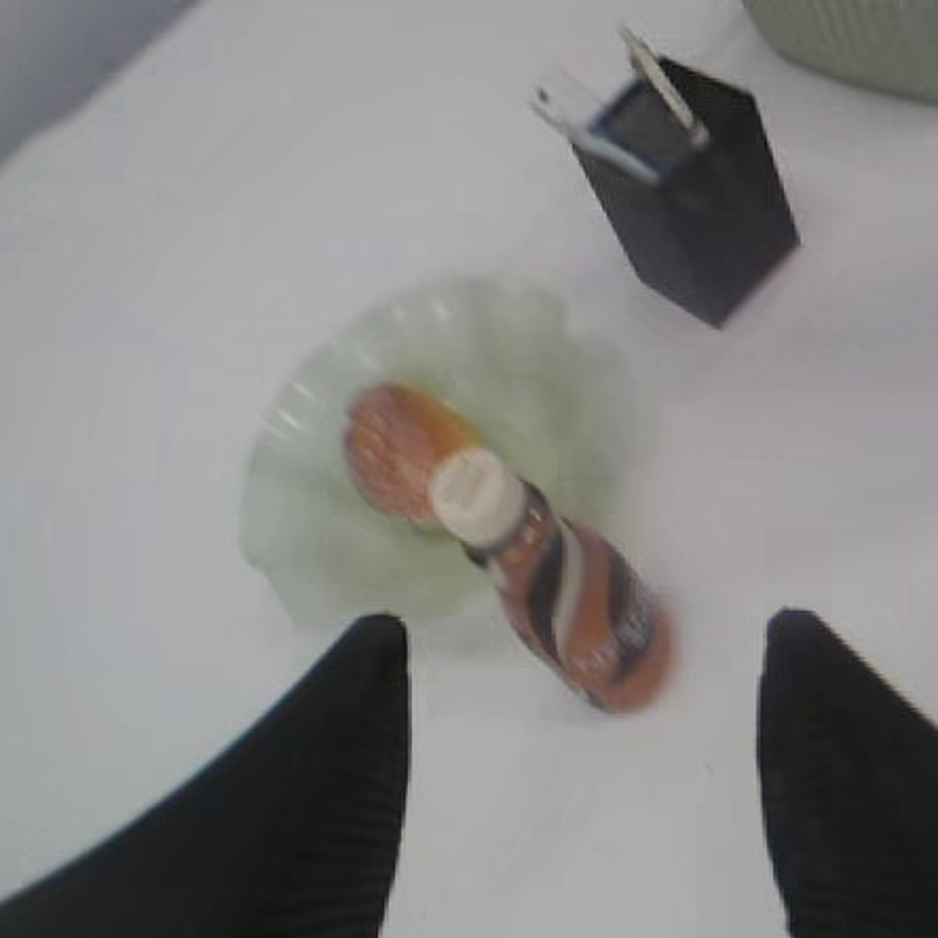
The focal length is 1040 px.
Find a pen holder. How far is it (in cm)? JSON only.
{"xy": [700, 195], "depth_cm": 52.3}
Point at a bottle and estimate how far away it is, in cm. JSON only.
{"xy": [563, 607], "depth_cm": 41.3}
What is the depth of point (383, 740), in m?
0.105
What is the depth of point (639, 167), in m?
0.530
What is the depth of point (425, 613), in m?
0.554
